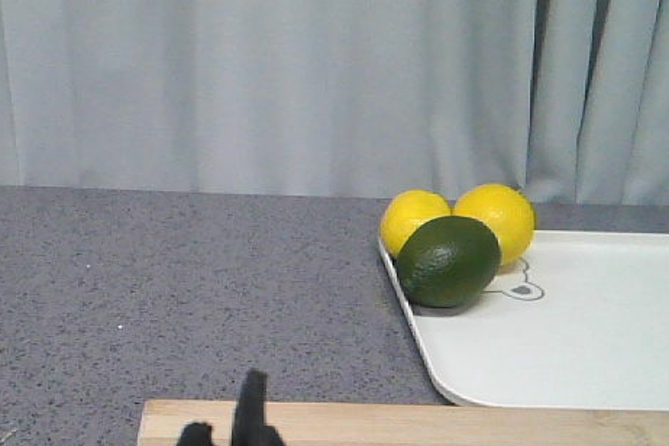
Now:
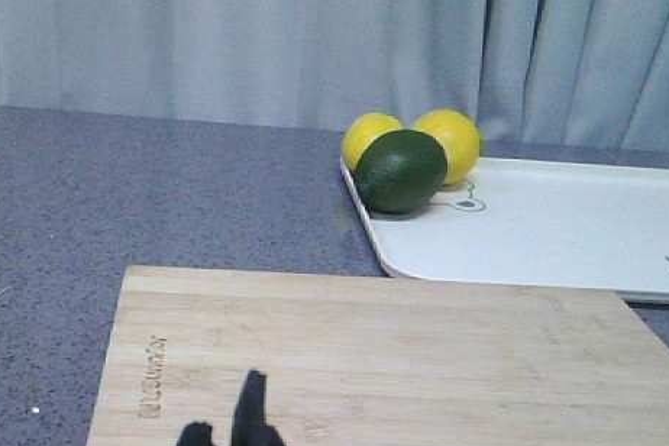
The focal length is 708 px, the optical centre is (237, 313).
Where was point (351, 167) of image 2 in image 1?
[391, 253]
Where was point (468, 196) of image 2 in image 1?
[523, 279]
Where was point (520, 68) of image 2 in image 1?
[572, 126]
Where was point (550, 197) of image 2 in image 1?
[616, 275]
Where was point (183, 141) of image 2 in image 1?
[208, 219]
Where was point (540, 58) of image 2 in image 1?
[595, 114]
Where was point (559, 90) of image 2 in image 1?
[616, 146]
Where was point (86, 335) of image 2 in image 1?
out of view
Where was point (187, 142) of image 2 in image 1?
[213, 221]
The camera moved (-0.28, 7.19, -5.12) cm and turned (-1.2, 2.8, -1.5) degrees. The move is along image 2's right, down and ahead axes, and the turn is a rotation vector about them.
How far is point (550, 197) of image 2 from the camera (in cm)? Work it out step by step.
Same point in image 1: (616, 275)
Lens distortion: small
Without the rotation = (616, 275) rotated by (1.2, -2.8, 1.5) degrees = (574, 270)
Parallax in y = 270 - 197 = 73 px
Pixels from centre = 270 - 313 = -43 px
Depth = (focal length · move down - pixels from centre · move ahead) / parallax = (708 · 7.19 - (-43) · (-5.12)) / 73 = (5090.52 - 220.16) / 73 = 4870.36 / 73 = 66.7 cm
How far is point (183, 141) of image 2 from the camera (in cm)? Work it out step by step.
Same point in image 1: (208, 219)
Lens distortion: small
Without the rotation = (208, 219) rotated by (1.2, -2.8, 1.5) degrees = (176, 202)
Parallax in y = 202 - 141 = 61 px
Pixels from centre = 202 - 313 = -111 px
Depth = (focal length · move down - pixels from centre · move ahead) / parallax = (708 · 7.19 - (-111) · (-5.12)) / 61 = (5090.52 - 568.32) / 61 = 4522.2 / 61 = 74.1 cm
